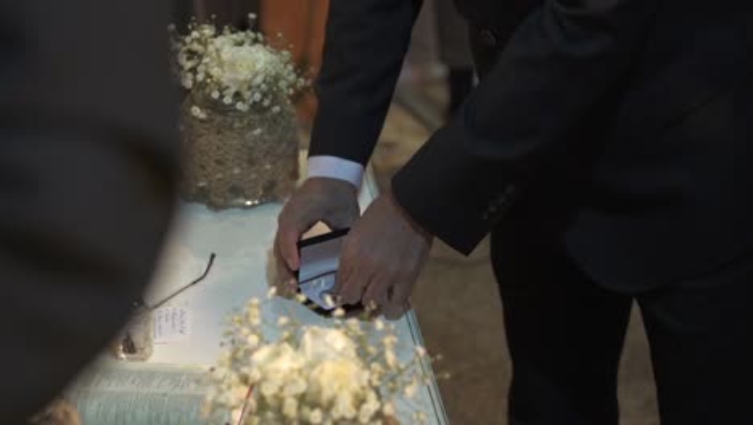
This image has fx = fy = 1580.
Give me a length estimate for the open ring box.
I'd guess 0.09 metres.
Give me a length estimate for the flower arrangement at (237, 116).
I'd guess 0.23 metres.
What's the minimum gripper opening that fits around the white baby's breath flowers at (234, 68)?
I'd estimate 0.17 metres.
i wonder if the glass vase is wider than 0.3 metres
No
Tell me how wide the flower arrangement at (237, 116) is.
Just about 0.15 metres.
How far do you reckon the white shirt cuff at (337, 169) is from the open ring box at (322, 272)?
Close to 0.14 metres.
